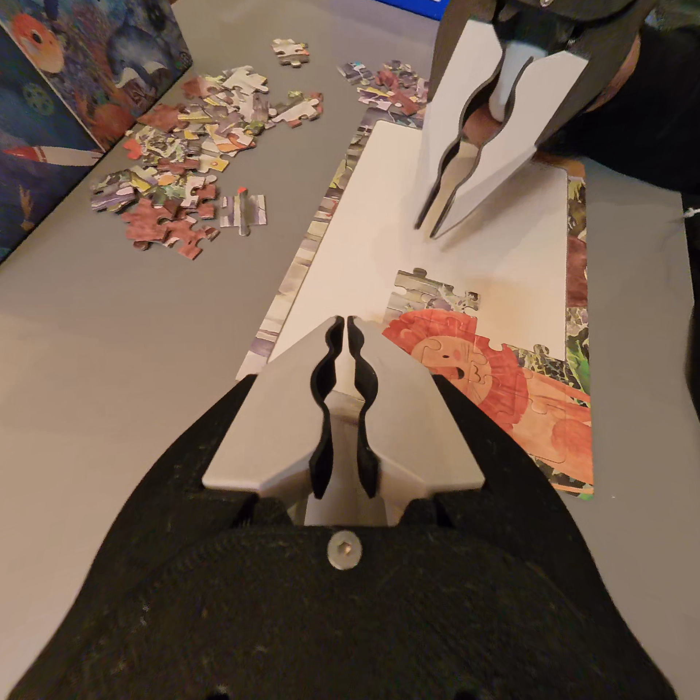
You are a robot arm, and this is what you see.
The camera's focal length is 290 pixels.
Query: The spot at 326,440: more than 3.3 cm from the lens or not? Return a boolean.
Result: True
Query: Report the depth value at the spot at 105,469. Measure in cm.
Result: 15
Query: quick q: the spot at 310,350 under 5 cm from the cam? Return a boolean.
Result: False
Query: Estimate how far from the lens the spot at 118,4 is. Measure in cm.
Result: 23
Query: How much is the distance from the spot at 109,512 to the spot at 30,297? Measure in cm.
Result: 15
Query: Estimate depth: the spot at 30,297. Measure in cm.
Result: 19
Query: Which of the two, the spot at 210,202 or the spot at 109,512, is further from the camera?
Result: spot at 210,202
Query: What is the true 3D distance from the spot at 326,440 to the spot at 105,469? Measure in cm.
Result: 15
